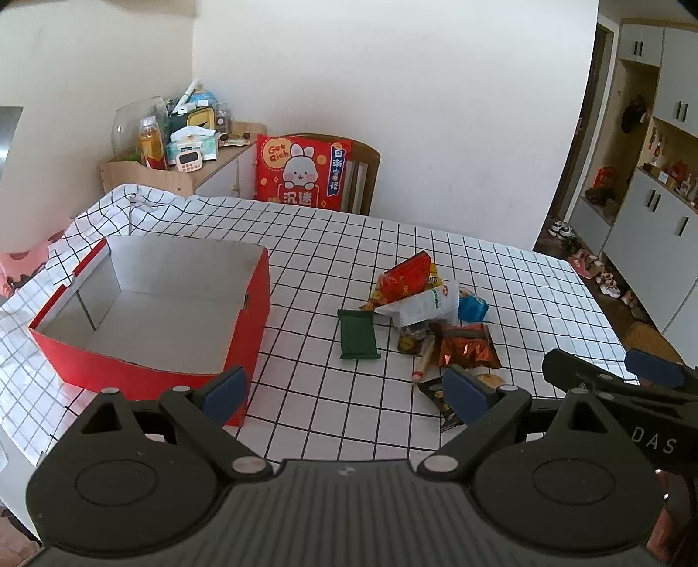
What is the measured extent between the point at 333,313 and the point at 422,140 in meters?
0.969

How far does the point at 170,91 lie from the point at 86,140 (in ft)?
1.500

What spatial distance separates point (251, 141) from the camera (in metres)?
1.085

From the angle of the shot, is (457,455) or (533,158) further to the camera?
(533,158)

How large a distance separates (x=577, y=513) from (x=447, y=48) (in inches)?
51.86

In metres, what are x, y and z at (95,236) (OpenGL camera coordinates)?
(-0.537, 0.116, -0.546)

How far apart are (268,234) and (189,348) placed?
311mm

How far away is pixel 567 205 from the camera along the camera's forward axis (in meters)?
2.567

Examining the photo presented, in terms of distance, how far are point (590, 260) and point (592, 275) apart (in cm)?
14.5

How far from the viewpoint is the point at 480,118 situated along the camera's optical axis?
1067 mm

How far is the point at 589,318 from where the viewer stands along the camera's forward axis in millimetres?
537

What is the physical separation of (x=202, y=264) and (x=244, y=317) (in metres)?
0.156

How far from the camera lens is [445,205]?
131.8 centimetres

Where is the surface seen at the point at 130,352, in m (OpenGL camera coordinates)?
(-0.301, -0.088, -0.381)

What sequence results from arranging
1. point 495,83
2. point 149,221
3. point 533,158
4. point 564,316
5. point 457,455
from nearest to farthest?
point 457,455
point 564,316
point 149,221
point 495,83
point 533,158

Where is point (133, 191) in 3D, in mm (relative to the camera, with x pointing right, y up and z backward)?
(-531, 247, -668)

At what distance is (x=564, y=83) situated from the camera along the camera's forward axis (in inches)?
34.78

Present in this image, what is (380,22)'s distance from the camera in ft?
2.896

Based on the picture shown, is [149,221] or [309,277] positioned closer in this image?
[309,277]

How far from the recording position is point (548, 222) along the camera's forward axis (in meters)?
2.593

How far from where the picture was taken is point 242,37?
3.101ft

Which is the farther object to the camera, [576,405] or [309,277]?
[309,277]

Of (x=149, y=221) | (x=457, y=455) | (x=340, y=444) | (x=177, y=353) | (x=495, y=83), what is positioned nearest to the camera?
(x=457, y=455)
